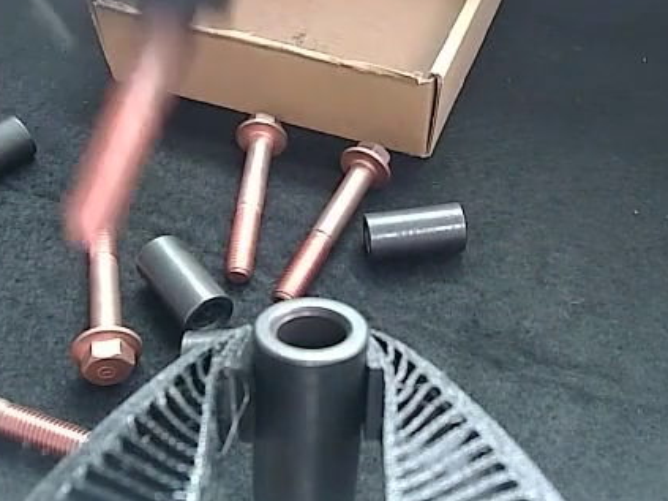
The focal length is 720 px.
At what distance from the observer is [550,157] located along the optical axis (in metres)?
0.308

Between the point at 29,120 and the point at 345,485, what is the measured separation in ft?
0.850

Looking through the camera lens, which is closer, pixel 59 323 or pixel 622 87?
pixel 59 323

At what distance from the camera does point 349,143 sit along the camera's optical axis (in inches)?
12.16

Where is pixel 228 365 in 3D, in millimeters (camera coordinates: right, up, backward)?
(-17, -18, -114)

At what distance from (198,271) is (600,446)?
0.141 metres

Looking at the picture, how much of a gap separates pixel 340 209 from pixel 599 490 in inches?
5.10

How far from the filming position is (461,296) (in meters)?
0.259

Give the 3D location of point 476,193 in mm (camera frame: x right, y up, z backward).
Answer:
(58, 23, -293)

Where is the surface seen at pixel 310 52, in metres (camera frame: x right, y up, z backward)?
(-0.009, 0.077, -0.275)

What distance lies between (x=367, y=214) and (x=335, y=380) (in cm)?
15.7

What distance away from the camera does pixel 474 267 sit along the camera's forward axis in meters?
0.268

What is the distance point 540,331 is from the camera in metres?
0.249

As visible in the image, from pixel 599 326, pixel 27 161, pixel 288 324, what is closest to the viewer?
pixel 288 324

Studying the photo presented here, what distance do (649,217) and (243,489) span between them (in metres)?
0.185

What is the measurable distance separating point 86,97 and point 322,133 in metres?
0.115

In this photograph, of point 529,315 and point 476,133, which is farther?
point 476,133

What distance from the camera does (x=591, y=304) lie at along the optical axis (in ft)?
0.840

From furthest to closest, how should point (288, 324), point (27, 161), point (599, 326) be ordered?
point (27, 161) > point (599, 326) > point (288, 324)

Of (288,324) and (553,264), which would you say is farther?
(553,264)

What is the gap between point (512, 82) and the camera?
13.52 inches

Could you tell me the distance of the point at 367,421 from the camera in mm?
122

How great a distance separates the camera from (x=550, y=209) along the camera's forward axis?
28.7cm
